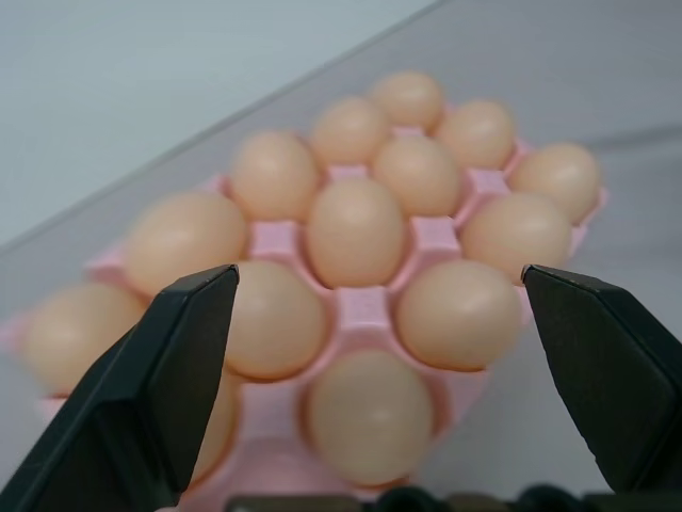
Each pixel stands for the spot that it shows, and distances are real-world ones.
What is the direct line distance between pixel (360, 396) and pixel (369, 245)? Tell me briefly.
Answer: I get 56 millimetres.
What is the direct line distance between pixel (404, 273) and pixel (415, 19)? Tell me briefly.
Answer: I get 293 millimetres.
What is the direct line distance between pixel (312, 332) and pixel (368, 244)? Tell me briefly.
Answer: I get 38 millimetres.
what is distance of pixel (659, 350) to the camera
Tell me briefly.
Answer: About 64 millimetres from the camera.
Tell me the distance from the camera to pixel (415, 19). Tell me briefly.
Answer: 358 millimetres from the camera.
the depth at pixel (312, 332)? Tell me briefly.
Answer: I'd estimate 138 millimetres.
